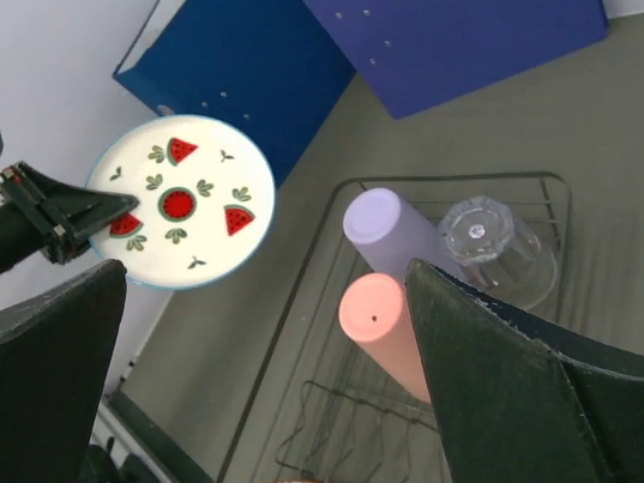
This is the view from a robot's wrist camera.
**how much further does the gripper need to advance to be level with the white plate seen at (200, 180)
(Unit: cm) Reply in plain English.**
About 27.8 cm.

**How far must the arm move sideways so the gripper is aligned with the pink cup? (Unit: cm) Reply in plain English.**
Approximately 8.3 cm to the right.

**how far is the pink cup in front of gripper along the direction its pointing
(Unit: cm) Reply in plain English.**
That'd be 9.5 cm.

**State whether the white plate seen at (200, 180) appears left or right of the gripper. Reply in plain English.**
Left.

